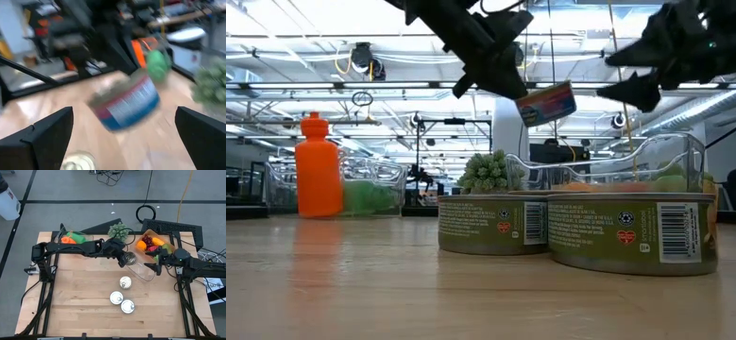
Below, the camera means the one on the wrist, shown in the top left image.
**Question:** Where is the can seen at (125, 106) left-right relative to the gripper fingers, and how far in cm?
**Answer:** 0.5 centimeters right

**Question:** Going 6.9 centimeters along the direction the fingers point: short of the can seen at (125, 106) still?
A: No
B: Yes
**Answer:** A

